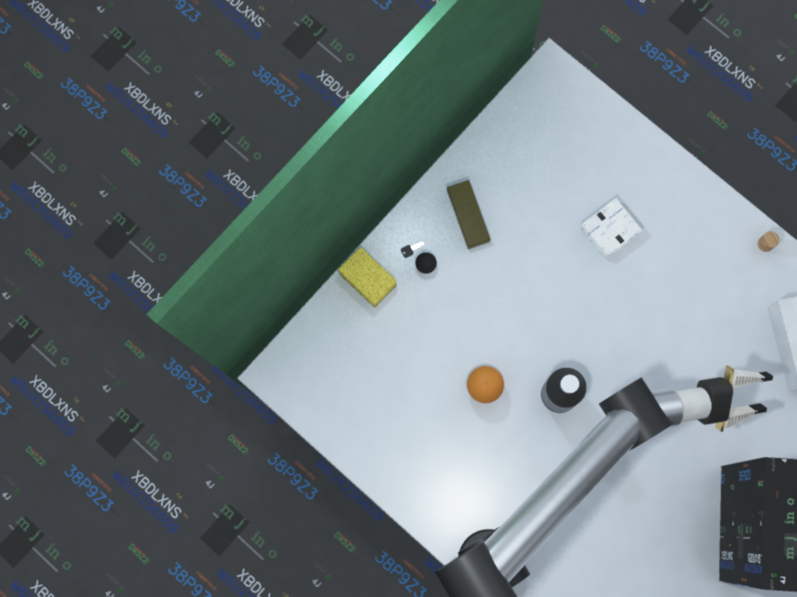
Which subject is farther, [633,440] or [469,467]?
[469,467]

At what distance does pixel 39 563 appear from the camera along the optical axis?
10.176 ft

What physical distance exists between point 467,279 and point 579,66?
0.463 meters

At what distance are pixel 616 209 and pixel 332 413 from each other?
2.093 ft

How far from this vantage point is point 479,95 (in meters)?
2.447

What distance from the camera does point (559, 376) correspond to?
7.041 feet

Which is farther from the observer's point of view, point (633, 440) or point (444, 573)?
point (633, 440)

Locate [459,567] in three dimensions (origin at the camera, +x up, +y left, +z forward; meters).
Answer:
(-0.378, -0.086, 1.776)

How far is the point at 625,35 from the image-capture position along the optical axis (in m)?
3.305

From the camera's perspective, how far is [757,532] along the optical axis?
197.2 cm

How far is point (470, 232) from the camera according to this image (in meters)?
2.313

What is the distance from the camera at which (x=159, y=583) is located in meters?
3.086

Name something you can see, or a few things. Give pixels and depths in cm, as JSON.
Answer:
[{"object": "cylinder", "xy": [768, 241], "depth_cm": 228.2}, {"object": "block", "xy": [468, 214], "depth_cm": 231.9}]

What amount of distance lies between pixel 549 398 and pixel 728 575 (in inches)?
16.77

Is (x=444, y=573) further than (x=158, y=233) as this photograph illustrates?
No

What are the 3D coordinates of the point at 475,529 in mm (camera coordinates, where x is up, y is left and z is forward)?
(-411, -136, 2242)

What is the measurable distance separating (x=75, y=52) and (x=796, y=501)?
223.8 cm

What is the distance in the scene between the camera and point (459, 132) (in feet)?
8.346
